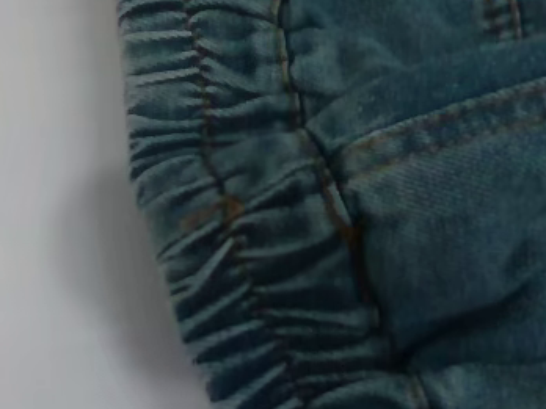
point (189,39) depth from viewpoint = 0.26 m.
point (134,270) depth (from camera) = 0.24 m.
direct distance point (189,39)–point (402,405) = 0.11 m.
estimated depth of point (113,140) = 0.25 m.
d(point (13,58), point (90,279)) = 0.07 m.
point (402,405) depth estimate = 0.23 m.
